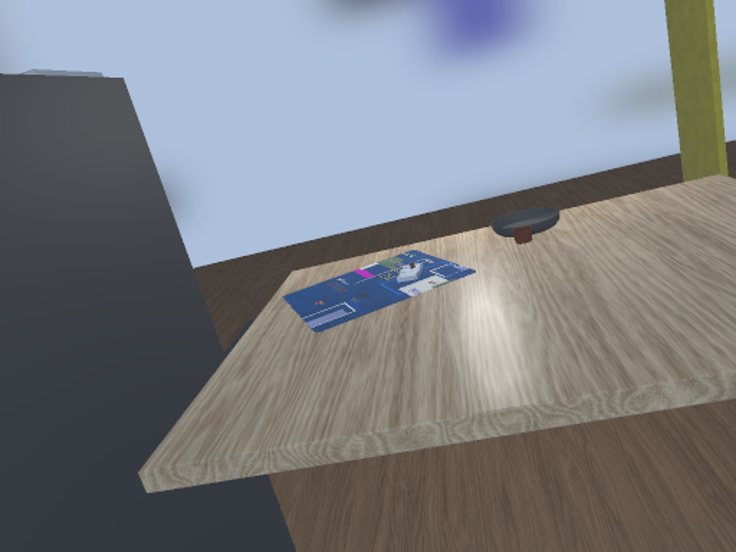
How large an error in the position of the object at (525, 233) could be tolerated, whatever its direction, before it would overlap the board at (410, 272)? 172mm
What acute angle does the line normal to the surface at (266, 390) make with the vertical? 0°
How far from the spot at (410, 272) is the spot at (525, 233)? 216mm
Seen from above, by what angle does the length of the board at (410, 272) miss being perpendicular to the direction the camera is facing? 76°
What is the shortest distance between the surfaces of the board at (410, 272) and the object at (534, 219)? 166mm
